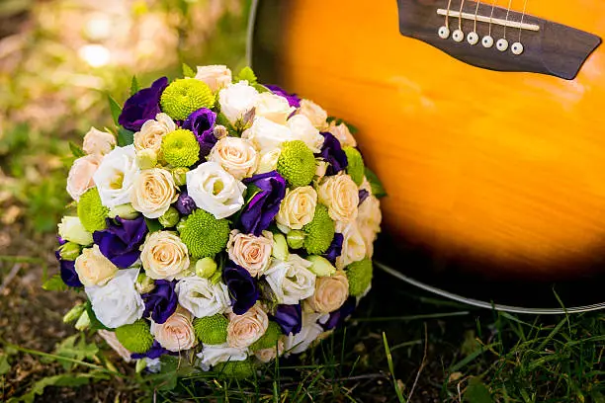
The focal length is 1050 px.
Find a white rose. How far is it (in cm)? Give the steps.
Location: (117, 176)
Endpoints: (108, 206), (126, 146)
Size in the image = √((126 - 108)² + (206 - 146)²) = 63 px
Real size ≈ 4.2 cm
Distance = focal length × real size / size in the image = 1050 × 4.2 / 63 = 70.0 cm
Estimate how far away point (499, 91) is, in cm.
74.9
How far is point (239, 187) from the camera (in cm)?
69.8
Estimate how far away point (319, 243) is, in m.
0.727
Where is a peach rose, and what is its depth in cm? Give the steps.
Location: (164, 256)
Endpoints: (152, 233), (175, 277)
Size in the image = √((175 - 152)² + (277 - 233)²) = 50 px
Real size ≈ 3.2 cm
Distance = focal length × real size / size in the image = 1050 × 3.2 / 50 = 67.2 cm
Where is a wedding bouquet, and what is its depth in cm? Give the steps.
Location: (216, 223)
Endpoints: (56, 253), (374, 194)
Size in the image = √((374 - 56)² + (253 - 194)²) = 323 px
Real size ≈ 22.2 cm
Distance = focal length × real size / size in the image = 1050 × 22.2 / 323 = 72.2 cm
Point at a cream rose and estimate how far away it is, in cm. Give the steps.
Location: (215, 190)
Endpoints: (189, 171), (239, 208)
Size in the image = √((239 - 189)² + (208 - 171)²) = 62 px
Real size ≈ 4.1 cm
Distance = focal length × real size / size in the image = 1050 × 4.1 / 62 = 69.4 cm
